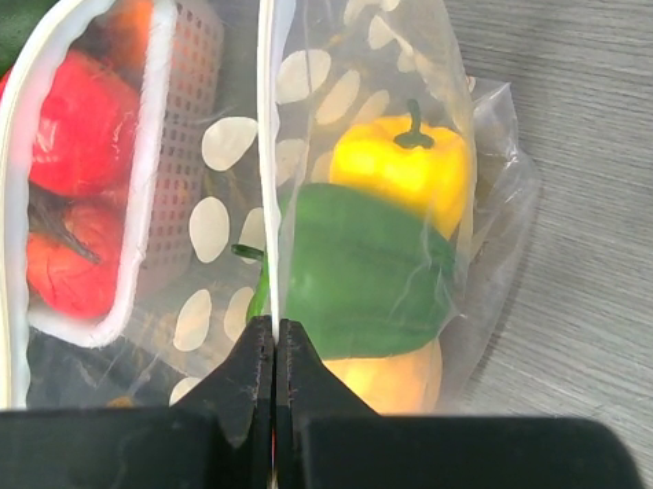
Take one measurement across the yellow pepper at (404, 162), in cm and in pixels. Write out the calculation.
Actual size ≈ 6.6 cm
Edge pixels: (344, 134), (466, 192)
Size in the image = √((466 - 344)² + (192 - 134)²) = 135 px
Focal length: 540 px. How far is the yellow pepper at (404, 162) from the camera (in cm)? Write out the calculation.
Distance from the camera = focal length · actual size / size in the image = 540 · 6.6 / 135 = 26.4 cm
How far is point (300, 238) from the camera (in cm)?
22.9
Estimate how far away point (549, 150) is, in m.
0.295
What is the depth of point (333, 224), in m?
0.235
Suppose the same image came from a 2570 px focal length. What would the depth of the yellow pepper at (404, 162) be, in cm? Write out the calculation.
Distance from the camera = focal length · actual size / size in the image = 2570 · 6.6 / 135 = 125.6 cm
